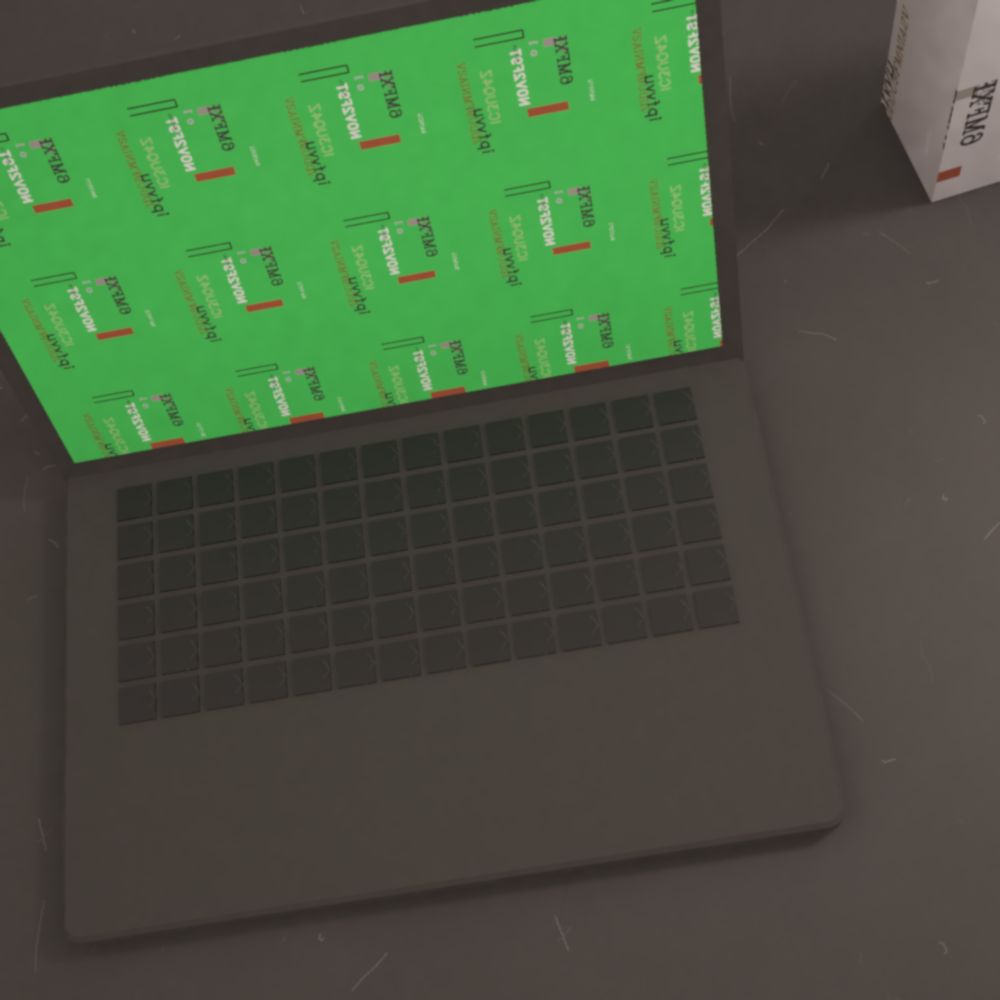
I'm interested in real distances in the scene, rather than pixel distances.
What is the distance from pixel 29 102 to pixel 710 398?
30.1 centimetres

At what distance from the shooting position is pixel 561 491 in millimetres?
607

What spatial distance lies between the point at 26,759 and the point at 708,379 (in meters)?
0.340

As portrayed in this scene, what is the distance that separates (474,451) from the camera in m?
0.621

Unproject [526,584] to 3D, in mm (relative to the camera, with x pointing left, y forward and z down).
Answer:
(-11, 592, 36)

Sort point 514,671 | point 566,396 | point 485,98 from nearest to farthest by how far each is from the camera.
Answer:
point 485,98 → point 514,671 → point 566,396

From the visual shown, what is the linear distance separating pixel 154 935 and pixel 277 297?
26.4cm

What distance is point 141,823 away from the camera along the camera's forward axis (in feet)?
1.884

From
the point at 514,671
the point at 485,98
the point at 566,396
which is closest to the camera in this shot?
the point at 485,98

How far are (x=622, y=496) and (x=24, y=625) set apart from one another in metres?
0.274

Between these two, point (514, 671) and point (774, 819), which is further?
point (514, 671)

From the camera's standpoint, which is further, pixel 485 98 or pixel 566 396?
pixel 566 396

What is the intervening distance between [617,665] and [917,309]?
21.7cm

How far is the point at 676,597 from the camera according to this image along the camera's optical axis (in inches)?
22.85

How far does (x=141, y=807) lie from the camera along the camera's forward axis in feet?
1.893

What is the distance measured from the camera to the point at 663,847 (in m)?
0.541

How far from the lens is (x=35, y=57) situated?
0.773 meters

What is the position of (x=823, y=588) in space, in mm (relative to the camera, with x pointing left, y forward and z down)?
(-135, 587, 37)

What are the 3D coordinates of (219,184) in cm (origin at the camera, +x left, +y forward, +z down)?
(10.8, 54.0, -12.1)

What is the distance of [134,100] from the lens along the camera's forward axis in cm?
51.3

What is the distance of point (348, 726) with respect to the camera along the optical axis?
22.78 inches

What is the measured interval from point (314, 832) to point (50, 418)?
0.217m
